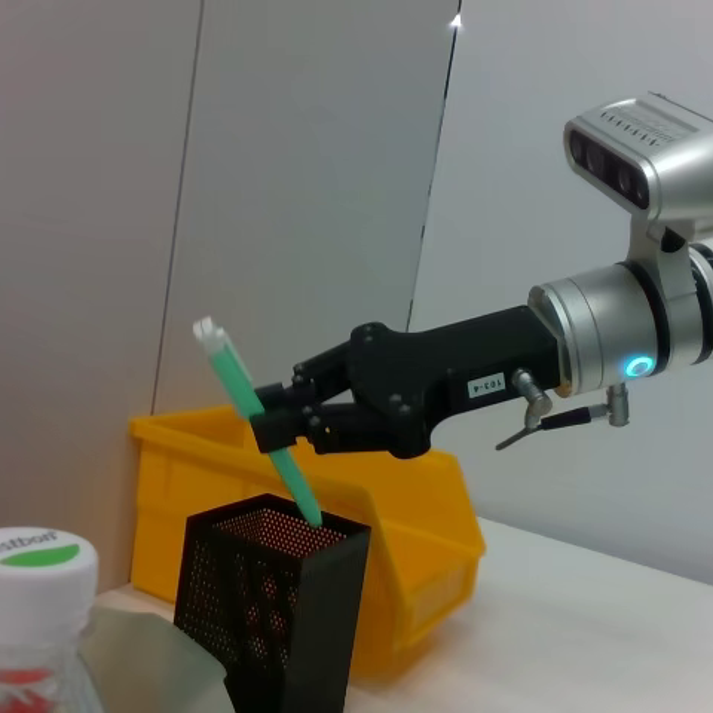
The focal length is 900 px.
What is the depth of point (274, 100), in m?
0.679
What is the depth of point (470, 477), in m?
0.974
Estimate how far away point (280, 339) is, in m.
0.755
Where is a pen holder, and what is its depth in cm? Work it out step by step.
Position in the image: (269, 583)
Edges: (178, 592), (356, 618)
Size in pixels = sqrt((356 - 178)^2 + (618 - 592)^2) = 180 px
True size ≈ 9.5 cm
Depth = focal length * true size / size in pixels = 900 * 9.5 / 180 = 47.5 cm
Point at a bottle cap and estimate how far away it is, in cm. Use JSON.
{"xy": [21, 580], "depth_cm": 20.1}
